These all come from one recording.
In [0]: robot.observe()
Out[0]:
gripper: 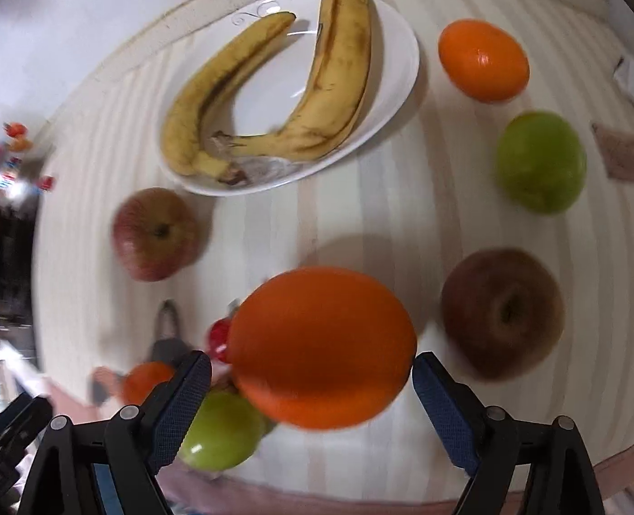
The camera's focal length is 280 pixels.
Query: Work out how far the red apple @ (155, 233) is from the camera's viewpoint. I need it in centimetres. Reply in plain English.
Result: Along the camera's viewing axis, the red apple @ (155, 233) is 15.7 cm out.
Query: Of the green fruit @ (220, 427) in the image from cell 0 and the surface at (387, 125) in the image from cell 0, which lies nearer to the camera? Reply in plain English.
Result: In the comparison between the green fruit @ (220, 427) in the image from cell 0 and the surface at (387, 125) in the image from cell 0, the closer to the camera is the green fruit @ (220, 427) in the image from cell 0.
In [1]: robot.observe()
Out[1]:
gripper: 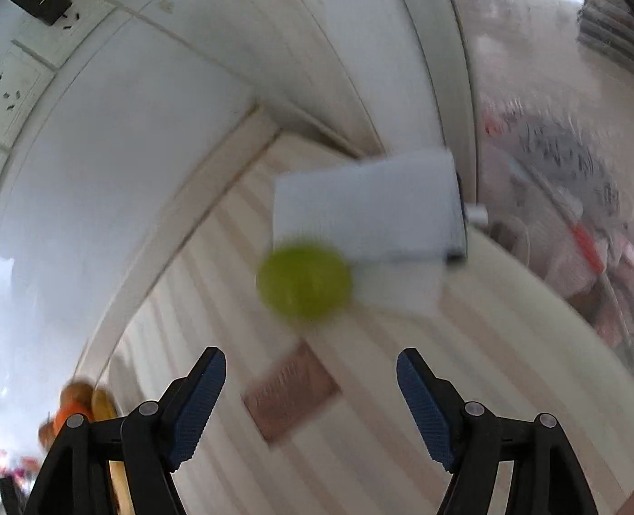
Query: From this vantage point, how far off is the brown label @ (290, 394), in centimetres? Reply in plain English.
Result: The distance from the camera to the brown label @ (290, 394) comes out to 16.0 cm.
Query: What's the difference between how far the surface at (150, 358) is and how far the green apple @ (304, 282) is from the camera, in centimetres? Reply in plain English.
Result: With the green apple @ (304, 282) set to zero depth, the surface at (150, 358) sits at 11.3 cm.
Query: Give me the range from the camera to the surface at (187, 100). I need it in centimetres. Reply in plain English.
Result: Looking through the camera, the surface at (187, 100) is about 20.7 cm away.
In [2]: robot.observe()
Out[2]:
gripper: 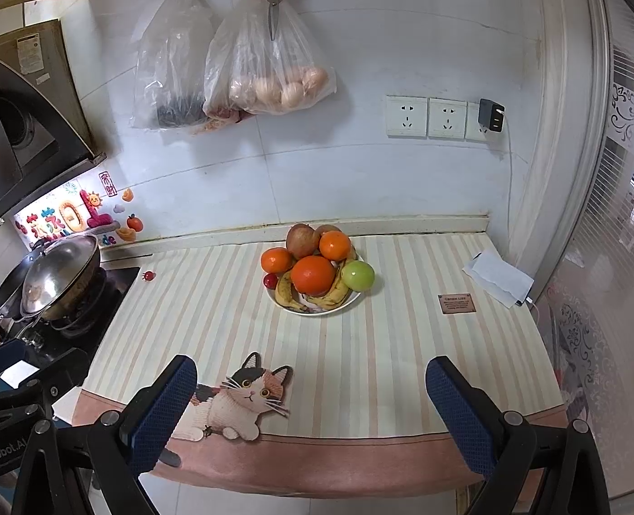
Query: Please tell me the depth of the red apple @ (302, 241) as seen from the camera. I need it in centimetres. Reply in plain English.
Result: From the viewpoint of this photo, the red apple @ (302, 241) is 52.4 cm away.
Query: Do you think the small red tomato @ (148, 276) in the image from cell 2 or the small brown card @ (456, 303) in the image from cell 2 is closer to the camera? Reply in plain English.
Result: Of the small brown card @ (456, 303) in the image from cell 2 and the small red tomato @ (148, 276) in the image from cell 2, the one nearer the lens is the small brown card.
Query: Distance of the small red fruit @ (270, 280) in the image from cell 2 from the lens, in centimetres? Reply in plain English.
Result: As far as I can tell, the small red fruit @ (270, 280) in the image from cell 2 is 54.9 cm from the camera.
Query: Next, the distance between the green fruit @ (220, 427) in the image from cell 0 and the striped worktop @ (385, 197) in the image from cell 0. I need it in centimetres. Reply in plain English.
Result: A string stretched from the green fruit @ (220, 427) in the image from cell 0 to the striped worktop @ (385, 197) in the image from cell 0 would measure 16.1 cm.
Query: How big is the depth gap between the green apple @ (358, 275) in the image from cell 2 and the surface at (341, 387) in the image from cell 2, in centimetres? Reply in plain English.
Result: The green apple @ (358, 275) in the image from cell 2 is farther from the camera than the surface at (341, 387) in the image from cell 2 by 8.5 cm.
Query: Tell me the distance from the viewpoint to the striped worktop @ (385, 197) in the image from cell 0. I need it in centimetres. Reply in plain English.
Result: Along the camera's viewing axis, the striped worktop @ (385, 197) in the image from cell 0 is 15.6 cm out.
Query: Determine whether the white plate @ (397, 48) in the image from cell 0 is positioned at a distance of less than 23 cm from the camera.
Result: yes
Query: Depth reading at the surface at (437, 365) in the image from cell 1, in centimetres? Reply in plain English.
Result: The estimated depth of the surface at (437, 365) in the image from cell 1 from the camera is 13.1 cm.
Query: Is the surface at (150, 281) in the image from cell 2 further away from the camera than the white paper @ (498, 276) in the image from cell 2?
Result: yes
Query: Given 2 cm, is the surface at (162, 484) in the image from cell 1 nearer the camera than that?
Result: no
